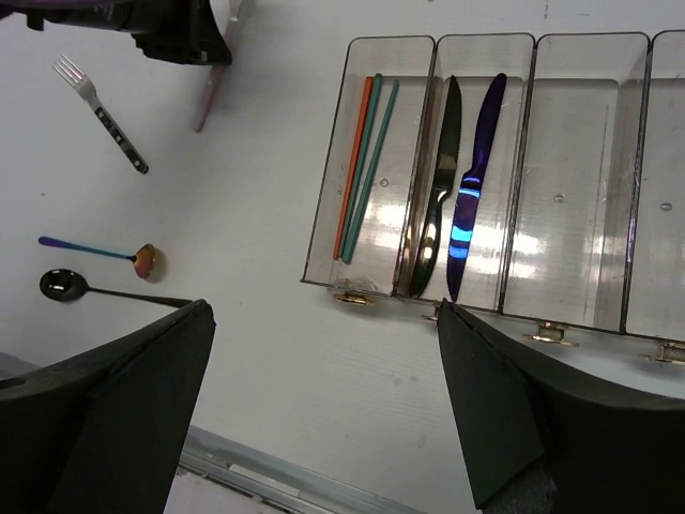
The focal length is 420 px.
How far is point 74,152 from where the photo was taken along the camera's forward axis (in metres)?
0.54

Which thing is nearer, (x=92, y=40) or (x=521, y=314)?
(x=521, y=314)

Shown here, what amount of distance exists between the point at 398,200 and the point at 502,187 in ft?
0.31

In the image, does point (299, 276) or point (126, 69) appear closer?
point (299, 276)

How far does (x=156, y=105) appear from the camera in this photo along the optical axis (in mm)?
511

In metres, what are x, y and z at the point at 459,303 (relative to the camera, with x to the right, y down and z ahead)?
(0.104, 0.036, 0.373)

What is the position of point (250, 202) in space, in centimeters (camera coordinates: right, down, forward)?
(-9.9, -6.5, 45.1)

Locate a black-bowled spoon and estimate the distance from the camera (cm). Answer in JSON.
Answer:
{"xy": [64, 284], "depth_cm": 49.2}

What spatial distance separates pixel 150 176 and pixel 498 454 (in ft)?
1.66

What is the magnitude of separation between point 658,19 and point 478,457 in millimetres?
437

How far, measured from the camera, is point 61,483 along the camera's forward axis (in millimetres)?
70

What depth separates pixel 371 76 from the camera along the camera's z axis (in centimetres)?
42.8

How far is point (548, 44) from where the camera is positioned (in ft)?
1.10

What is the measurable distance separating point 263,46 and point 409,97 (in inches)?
7.39

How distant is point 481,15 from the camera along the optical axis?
1.340ft

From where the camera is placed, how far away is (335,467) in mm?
384

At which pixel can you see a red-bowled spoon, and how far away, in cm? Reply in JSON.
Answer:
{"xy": [145, 258], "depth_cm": 46.0}

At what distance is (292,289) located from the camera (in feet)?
1.39

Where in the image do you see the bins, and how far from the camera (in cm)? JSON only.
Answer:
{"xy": [578, 129], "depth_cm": 36.6}

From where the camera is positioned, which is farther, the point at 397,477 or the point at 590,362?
the point at 397,477
